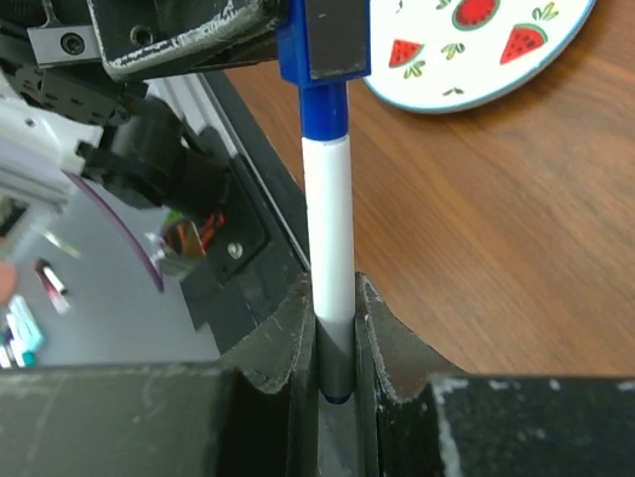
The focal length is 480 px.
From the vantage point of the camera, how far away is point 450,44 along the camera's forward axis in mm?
384

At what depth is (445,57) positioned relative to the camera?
0.38 m

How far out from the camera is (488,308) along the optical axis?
1.013 feet

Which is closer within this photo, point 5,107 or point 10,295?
point 5,107

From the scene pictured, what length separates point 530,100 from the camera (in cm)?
33.5

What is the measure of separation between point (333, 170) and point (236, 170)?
1.412 feet

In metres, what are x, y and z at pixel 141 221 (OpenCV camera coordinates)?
(-0.216, -0.021, 0.595)

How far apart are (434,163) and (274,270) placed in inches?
6.62

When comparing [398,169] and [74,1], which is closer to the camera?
[74,1]

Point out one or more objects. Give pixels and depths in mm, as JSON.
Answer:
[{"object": "held pen", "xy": [332, 231], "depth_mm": 94}, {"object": "blue cap", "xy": [324, 12], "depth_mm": 70}]

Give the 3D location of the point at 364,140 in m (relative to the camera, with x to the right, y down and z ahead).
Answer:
(0.042, -0.087, 0.421)

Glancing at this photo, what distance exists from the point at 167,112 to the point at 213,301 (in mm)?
178

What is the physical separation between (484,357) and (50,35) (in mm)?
280

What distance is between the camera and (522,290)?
29.9 cm

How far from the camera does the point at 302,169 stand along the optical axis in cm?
45.7

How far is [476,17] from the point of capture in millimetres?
376

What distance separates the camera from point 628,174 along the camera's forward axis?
0.28 metres

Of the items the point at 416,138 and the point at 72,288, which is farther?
the point at 72,288
